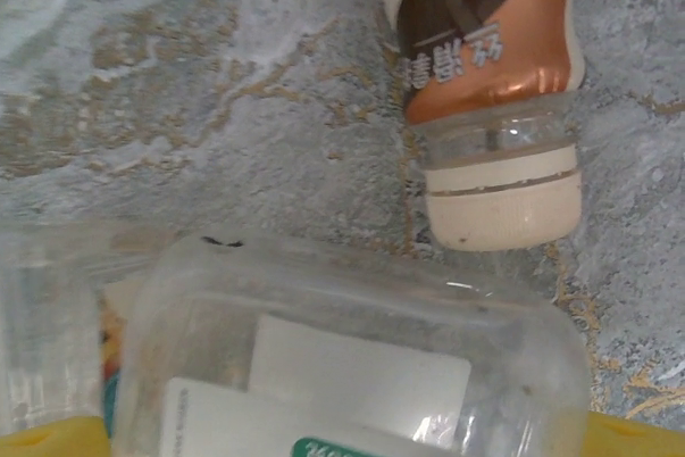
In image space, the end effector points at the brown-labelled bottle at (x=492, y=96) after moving up.
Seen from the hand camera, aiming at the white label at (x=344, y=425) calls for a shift up.
